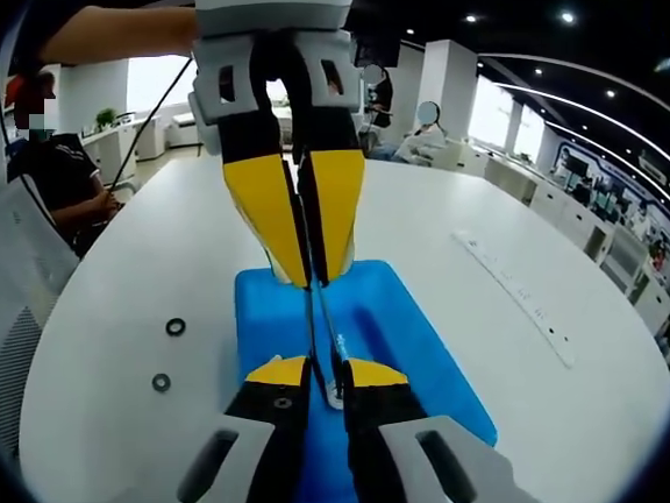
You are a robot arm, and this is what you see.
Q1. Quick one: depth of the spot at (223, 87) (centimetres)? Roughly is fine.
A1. 8

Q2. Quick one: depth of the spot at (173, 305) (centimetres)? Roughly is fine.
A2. 19

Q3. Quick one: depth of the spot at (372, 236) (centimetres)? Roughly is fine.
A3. 34

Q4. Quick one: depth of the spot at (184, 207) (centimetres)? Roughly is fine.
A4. 34

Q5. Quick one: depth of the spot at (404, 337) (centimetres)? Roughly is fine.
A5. 17

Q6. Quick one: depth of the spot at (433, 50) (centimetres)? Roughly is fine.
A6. 285

